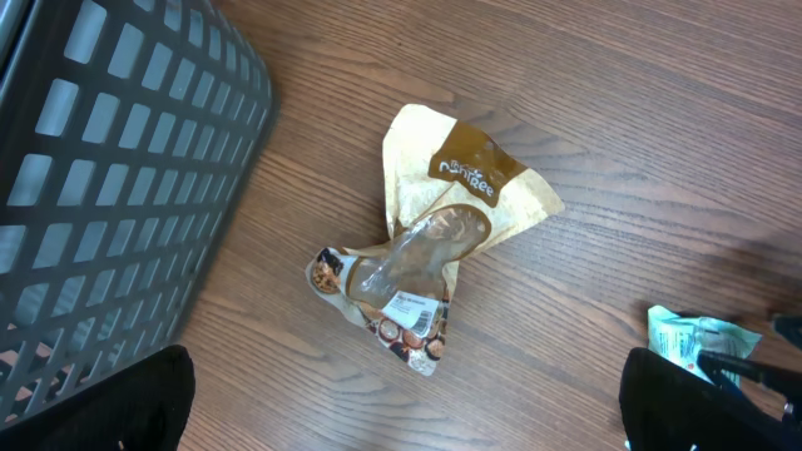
Seen from the hand camera, aiming at the grey basket at <140, 104> calls for a shift up.
In the left-right direction, the grey basket at <140, 104> is displaced from the claw by 15 centimeters to the left.
The packet at <466, 198> lies at roughly 33 centimeters from the camera.
To bring the tool in line with the packet at <466, 198>, nudge it right.
The grey basket at <140, 104> lies ahead of the gripper tips, along the gripper axis, by 17 centimeters.
